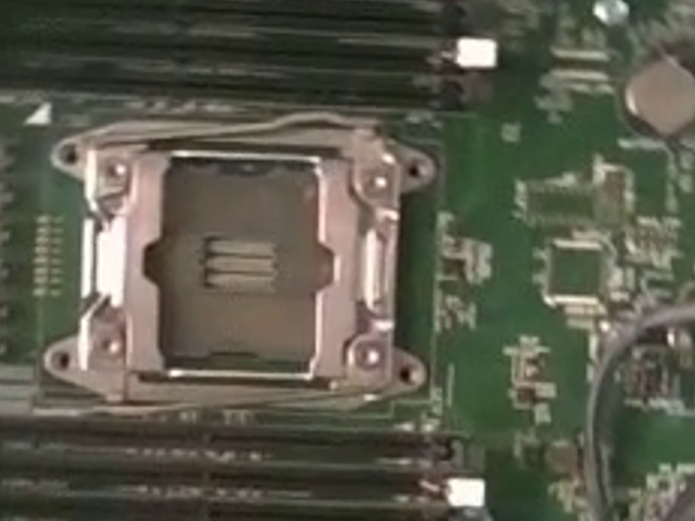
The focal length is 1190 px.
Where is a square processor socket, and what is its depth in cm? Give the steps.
Position in the image: (245, 242)
Opposite edges: (86, 254), (395, 265)
Size in pixels = √((395 - 86)² + (265 - 254)²) = 309 px
True size ≈ 8.4 cm
Distance = focal length × true size / size in pixels = 1190 × 8.4 / 309 = 32.3 cm
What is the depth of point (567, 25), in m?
0.328
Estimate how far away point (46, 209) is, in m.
0.325
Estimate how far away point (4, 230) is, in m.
0.323
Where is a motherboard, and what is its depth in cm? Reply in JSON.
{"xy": [179, 272], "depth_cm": 32.2}
